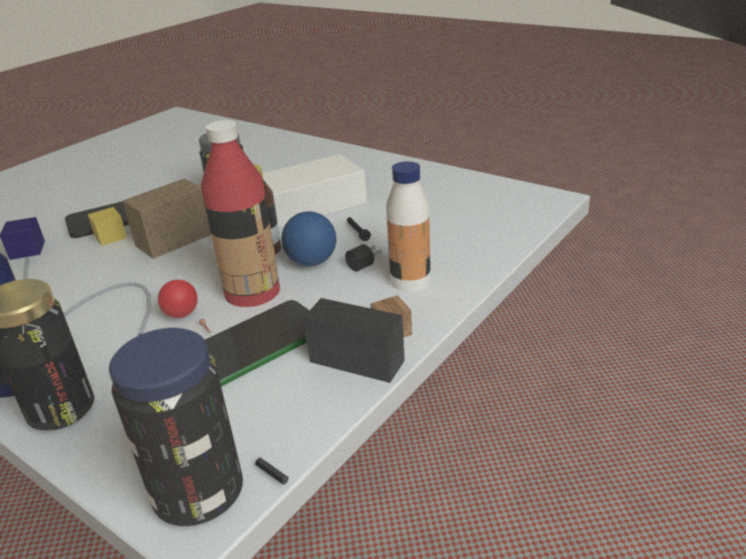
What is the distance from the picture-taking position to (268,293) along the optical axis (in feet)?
2.498

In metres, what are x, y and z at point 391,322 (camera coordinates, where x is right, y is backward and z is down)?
(0.017, -0.624, 0.039)

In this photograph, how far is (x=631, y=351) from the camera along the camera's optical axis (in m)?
1.743

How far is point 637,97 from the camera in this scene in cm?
341.5

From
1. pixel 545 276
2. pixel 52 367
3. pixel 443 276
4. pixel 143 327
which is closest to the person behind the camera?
pixel 52 367

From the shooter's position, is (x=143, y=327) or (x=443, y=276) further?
(x=443, y=276)

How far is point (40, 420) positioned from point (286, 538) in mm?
836

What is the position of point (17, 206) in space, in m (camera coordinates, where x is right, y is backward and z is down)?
(-0.544, -1.034, -0.112)

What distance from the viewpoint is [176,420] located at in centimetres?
45.1

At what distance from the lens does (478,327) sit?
1.871m

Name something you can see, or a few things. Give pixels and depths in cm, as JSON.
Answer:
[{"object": "cube", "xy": [107, 226], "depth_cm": 89.9}, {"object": "phone", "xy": [258, 340], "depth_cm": 69.2}]

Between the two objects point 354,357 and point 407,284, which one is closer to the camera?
point 354,357

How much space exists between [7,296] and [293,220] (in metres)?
0.325

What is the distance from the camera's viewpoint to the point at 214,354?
2.217ft

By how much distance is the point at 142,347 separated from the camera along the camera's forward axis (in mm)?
471

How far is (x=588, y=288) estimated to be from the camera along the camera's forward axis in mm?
1997

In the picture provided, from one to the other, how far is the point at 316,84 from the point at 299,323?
11.428ft

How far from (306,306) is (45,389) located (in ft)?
0.909
